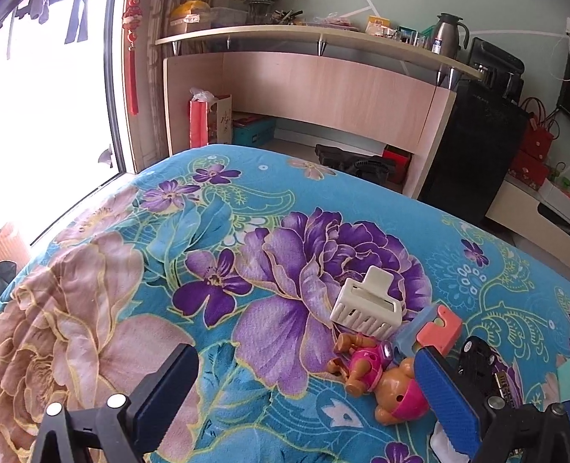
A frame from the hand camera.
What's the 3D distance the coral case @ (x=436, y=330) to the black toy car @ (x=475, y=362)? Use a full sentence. Measured in 3D, the distance from the coral case @ (x=436, y=330) to the black toy car @ (x=475, y=362) is 45 millimeters.
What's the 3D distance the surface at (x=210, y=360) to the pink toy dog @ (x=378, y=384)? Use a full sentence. Measured in 3D, the distance from the surface at (x=210, y=360) to the pink toy dog @ (x=378, y=384) is 115 millimeters.
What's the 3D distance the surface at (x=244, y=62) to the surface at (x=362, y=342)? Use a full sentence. Measured in 3D, the distance from the surface at (x=244, y=62) to the surface at (x=362, y=342) is 1587 millimeters.
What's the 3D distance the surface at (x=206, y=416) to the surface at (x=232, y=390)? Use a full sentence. Measured in 3D, the distance from the surface at (x=206, y=416) to the surface at (x=232, y=390) is 25 millimeters.
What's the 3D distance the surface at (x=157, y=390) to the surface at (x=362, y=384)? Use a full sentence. Measured in 3D, the distance from the surface at (x=157, y=390) to the surface at (x=362, y=384) is 111 millimeters.
